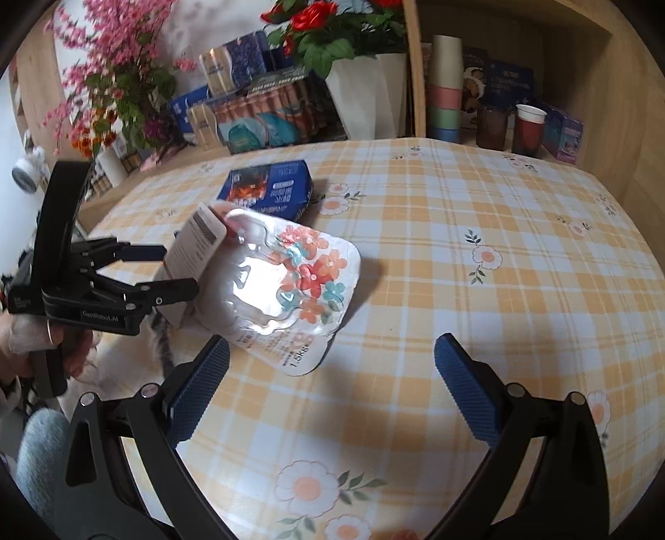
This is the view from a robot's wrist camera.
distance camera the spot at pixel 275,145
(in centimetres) 48.8
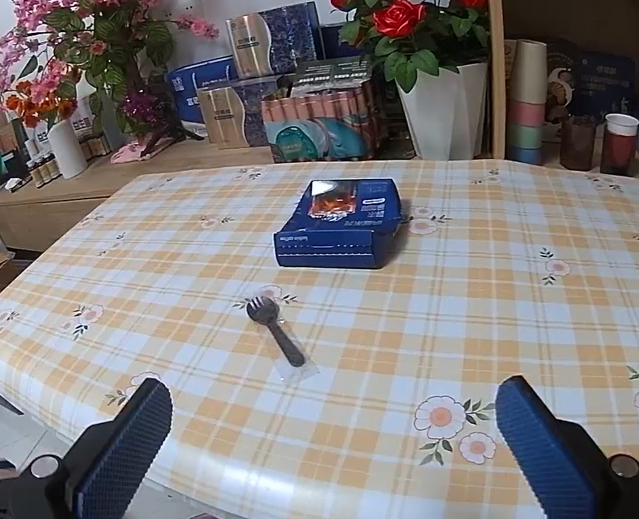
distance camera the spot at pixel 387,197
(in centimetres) 50.8
